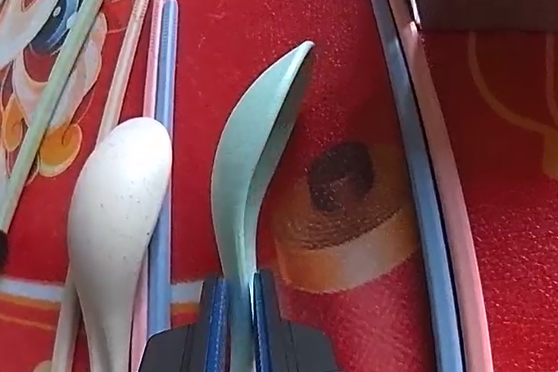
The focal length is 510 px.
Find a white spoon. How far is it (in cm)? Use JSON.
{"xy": [120, 190], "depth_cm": 15.3}
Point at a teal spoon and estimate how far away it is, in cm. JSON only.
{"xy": [260, 124], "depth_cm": 13.3}
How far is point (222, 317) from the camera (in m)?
0.104
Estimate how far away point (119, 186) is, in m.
0.154
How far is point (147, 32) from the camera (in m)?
0.194
